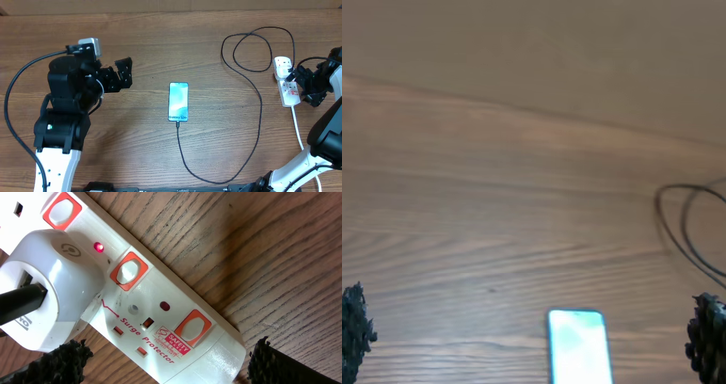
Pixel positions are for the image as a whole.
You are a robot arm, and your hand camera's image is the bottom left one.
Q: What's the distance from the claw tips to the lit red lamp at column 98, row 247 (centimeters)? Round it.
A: 7
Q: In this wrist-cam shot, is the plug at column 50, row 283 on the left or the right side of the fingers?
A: left
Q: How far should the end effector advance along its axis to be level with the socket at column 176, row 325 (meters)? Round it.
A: 0.02
